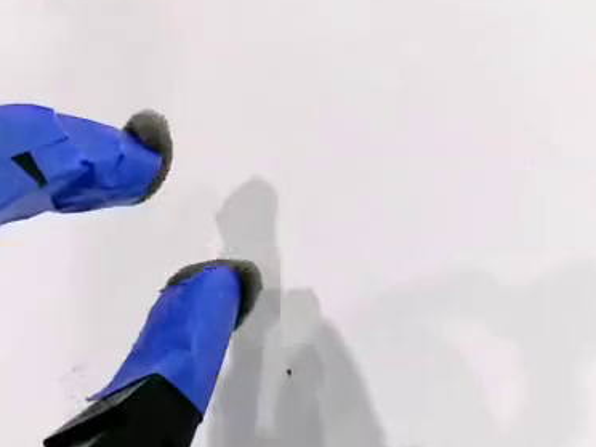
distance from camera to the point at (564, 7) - 5.3 in.
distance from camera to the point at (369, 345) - 6.3 in.
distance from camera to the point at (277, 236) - 6.6 in.
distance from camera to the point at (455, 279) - 5.9 in.
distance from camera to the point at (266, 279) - 6.7 in.
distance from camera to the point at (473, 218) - 5.7 in.
